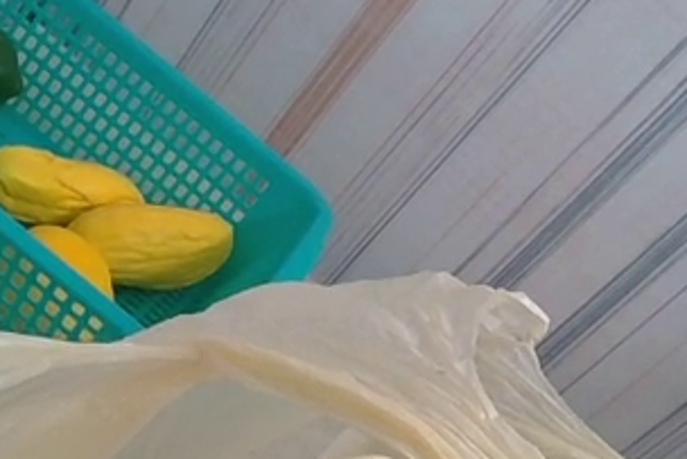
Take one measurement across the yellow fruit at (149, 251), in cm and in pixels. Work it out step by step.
Real size ≈ 5.2 cm
Edge pixels: (148, 288), (152, 207)
Size in the image = √((152 − 148)² + (288 − 207)²) = 81 px
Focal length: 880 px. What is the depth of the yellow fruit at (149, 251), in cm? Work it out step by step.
Depth = focal length × real size / size in the image = 880 × 5.2 / 81 = 56.5 cm
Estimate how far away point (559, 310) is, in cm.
74.3
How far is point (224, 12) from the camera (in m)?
0.78
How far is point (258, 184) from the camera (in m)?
0.62
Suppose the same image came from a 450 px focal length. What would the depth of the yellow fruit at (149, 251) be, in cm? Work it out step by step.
Depth = focal length × real size / size in the image = 450 × 5.2 / 81 = 28.9 cm
